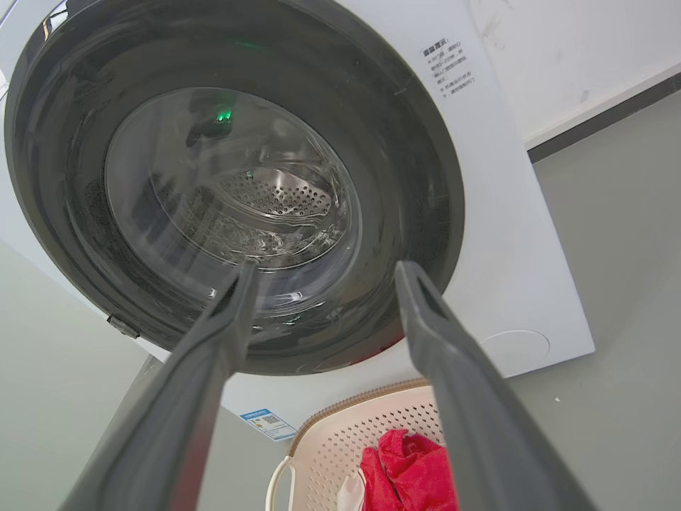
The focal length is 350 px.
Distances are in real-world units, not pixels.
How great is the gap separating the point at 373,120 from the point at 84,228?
370mm

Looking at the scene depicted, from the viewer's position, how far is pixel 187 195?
44.3cm

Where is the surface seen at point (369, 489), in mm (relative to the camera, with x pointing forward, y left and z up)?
(550, -45, -370)

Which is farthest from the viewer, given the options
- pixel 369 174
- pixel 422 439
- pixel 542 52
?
pixel 542 52

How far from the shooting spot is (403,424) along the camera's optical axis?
570mm

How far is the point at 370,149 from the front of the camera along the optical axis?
323 millimetres

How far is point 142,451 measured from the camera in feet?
0.189

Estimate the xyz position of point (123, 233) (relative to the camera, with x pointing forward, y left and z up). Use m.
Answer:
(0.431, 0.281, 0.029)

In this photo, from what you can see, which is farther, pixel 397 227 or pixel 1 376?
pixel 1 376

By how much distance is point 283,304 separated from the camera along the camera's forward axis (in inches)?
19.46

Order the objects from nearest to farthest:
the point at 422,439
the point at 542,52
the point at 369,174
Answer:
the point at 369,174 < the point at 422,439 < the point at 542,52

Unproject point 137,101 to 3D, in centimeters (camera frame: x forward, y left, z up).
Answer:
(32.3, 19.8, 15.0)

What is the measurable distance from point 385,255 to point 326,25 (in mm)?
234

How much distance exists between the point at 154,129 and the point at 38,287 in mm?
1108

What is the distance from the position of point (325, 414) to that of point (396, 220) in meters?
0.372

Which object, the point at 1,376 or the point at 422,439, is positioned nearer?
the point at 422,439

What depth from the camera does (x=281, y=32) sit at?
25.8 centimetres

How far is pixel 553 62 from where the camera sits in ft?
2.720

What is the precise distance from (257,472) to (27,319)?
0.951m

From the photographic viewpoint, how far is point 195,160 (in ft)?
1.341

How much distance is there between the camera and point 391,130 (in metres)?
0.303

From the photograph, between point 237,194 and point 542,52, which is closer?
point 237,194

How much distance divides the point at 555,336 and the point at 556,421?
0.129 m
